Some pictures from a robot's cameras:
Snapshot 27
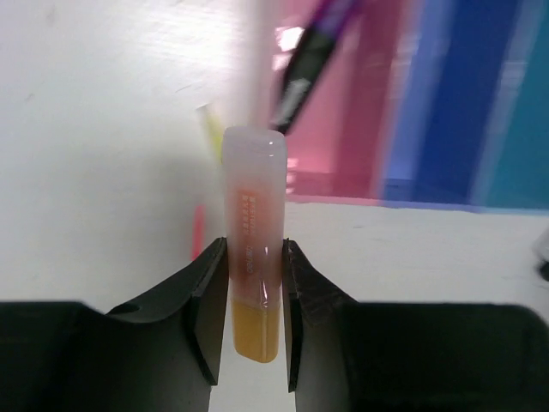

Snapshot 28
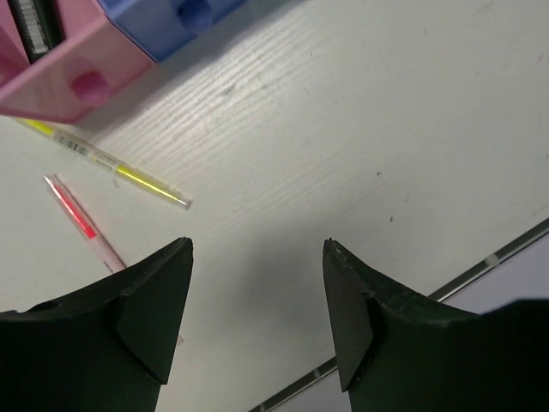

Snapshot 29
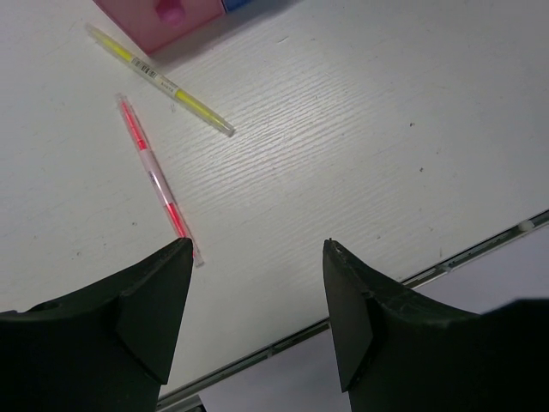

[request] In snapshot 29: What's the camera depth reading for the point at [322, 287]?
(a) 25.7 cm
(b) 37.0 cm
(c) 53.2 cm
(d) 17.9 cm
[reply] a
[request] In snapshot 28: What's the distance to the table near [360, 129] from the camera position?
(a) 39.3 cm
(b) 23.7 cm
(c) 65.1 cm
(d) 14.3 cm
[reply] b
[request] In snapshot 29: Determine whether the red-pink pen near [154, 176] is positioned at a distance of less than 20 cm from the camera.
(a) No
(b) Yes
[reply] a
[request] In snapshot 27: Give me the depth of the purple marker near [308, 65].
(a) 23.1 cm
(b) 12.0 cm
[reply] a
